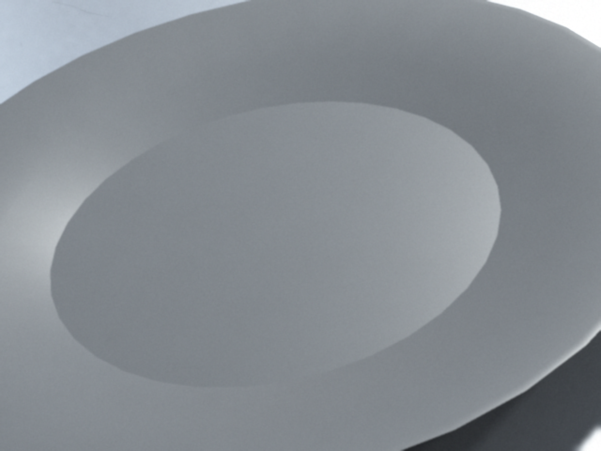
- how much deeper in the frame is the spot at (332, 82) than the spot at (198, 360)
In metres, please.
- about 0.108 metres
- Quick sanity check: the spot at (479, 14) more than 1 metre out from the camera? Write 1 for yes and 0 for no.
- 0
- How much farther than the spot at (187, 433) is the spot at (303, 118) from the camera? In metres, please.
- about 0.133 metres
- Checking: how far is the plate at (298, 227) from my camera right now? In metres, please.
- about 0.519 metres
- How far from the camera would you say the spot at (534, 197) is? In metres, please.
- about 0.503 metres
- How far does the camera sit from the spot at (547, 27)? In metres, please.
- about 0.562 metres
